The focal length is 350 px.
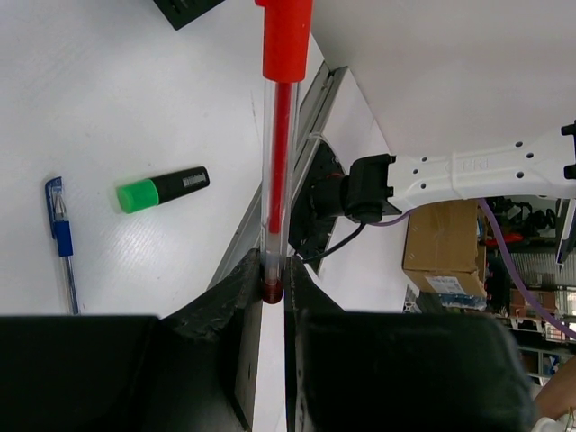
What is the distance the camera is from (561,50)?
540 millimetres

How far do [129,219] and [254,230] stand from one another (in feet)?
0.581

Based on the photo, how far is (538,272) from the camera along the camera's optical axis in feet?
12.296

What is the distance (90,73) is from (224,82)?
0.167 m

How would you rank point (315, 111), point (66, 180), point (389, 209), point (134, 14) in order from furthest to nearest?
1. point (315, 111)
2. point (389, 209)
3. point (134, 14)
4. point (66, 180)

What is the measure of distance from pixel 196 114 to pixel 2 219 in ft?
0.714

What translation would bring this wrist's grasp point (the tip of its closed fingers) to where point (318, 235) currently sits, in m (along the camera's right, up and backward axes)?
(0.055, -0.009, -0.424)

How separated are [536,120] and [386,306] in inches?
18.69

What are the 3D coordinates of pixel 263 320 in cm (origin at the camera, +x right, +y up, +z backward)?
(-3.3, -13.6, -47.3)

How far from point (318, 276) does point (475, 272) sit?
406 mm

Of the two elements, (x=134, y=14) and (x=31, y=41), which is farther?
(x=134, y=14)

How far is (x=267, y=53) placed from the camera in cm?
8.1

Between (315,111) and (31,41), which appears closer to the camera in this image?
(31,41)

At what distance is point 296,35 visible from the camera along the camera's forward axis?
78mm

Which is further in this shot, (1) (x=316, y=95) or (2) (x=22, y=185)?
(1) (x=316, y=95)

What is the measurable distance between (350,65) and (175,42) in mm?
407

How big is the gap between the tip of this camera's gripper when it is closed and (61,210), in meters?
0.227

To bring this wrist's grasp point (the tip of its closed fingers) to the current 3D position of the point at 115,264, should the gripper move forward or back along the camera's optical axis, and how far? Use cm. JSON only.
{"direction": "forward", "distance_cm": 17.5}

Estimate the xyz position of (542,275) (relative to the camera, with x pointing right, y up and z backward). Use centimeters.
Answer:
(271.7, -60.5, -373.6)

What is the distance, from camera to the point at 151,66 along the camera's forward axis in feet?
1.190

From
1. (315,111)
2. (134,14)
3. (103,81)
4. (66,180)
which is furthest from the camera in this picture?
(315,111)

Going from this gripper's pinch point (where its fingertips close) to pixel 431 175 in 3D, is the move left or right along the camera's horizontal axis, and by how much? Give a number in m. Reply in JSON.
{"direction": "right", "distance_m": 0.179}

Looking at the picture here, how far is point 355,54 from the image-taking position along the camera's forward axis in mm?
668

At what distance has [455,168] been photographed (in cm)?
40.9

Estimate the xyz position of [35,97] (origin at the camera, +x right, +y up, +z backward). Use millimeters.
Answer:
(-202, 97, -280)

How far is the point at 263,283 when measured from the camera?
0.131 metres

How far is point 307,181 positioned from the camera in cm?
56.2
